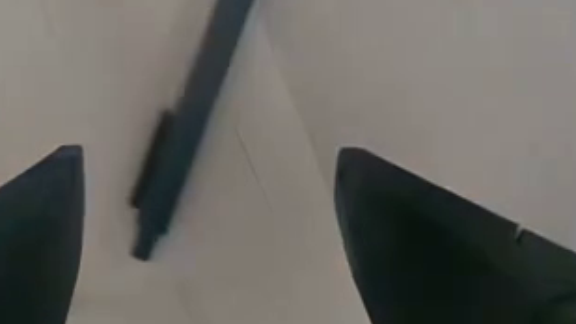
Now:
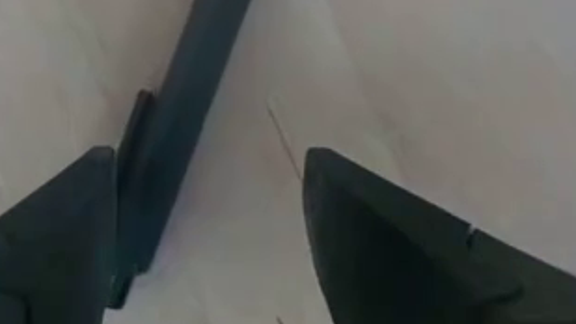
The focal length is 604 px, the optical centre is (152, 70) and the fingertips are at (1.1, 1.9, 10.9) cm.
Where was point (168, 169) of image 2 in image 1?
[179, 164]
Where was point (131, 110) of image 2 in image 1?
[155, 122]
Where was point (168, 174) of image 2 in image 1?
[178, 167]
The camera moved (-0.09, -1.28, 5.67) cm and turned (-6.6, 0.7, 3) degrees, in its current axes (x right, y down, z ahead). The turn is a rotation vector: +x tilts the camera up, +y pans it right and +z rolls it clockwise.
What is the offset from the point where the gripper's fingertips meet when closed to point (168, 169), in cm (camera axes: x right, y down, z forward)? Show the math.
Same point in image 1: (179, 164)
Lens distortion: small
With the camera's turn undone = (179, 164) rotated by (6.6, -0.7, -3) degrees = (174, 92)
Shift in y = 92 - 169 = -77 px
Pixels from centre = 92 - 70 = 22 px
Depth = (focal length × move down - pixels from centre × move ahead) / shift = (604 × (-1.28) - 22 × 5.67) / (-77) = (-773.12 - 124.74) / (-77) = -897.86 / (-77) = 11.7 cm
Right of the camera = (x - centre x) × depth / focal length = (168 - 152) × 11.7 / 604 = 0.3 cm
Down from the camera = (y - centre y) × depth / focal length = (169 - 70) × 11.7 / 604 = 1.9 cm
Offset = (right, down, depth) - fingertips = (0.3, 1.9, 11.7) - (1.1, 1.9, 10.9) = (-0.8, 0.0, 0.8) cm
Would closing now pinch that exact spot? maybe
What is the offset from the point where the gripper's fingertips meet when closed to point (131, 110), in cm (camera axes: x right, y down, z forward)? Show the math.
Same point in image 1: (155, 122)
Lens distortion: small
With the camera's turn undone = (155, 122) rotated by (6.6, -0.7, -3) degrees = (149, 52)
Shift in y = 52 - 110 = -58 px
Pixels from centre = 52 - 70 = -18 px
Depth = (focal length × move down - pixels from centre × move ahead) / shift = (604 × (-1.28) - (-18) × 5.67) / (-58) = (-773.12 - (-102.06)) / (-58) = -671.06 / (-58) = 11.6 cm
Right of the camera = (x - centre x) × depth / focal length = (131 - 152) × 11.6 / 604 = -0.4 cm
Down from the camera = (y - centre y) × depth / focal length = (110 - 70) × 11.6 / 604 = 0.8 cm
Offset = (right, down, depth) - fingertips = (-0.4, 0.8, 11.6) - (1.1, 1.9, 10.9) = (-1.5, -1.1, 0.7) cm
Would closing now pinch that exact spot? maybe
